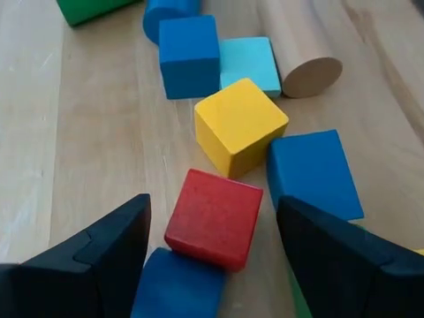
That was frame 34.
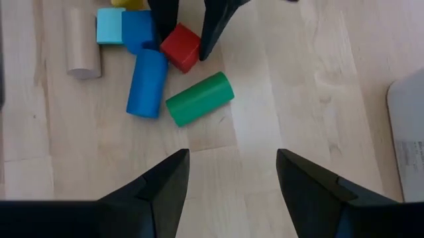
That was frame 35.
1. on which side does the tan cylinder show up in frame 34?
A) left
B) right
B
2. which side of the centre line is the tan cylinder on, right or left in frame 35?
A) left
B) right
A
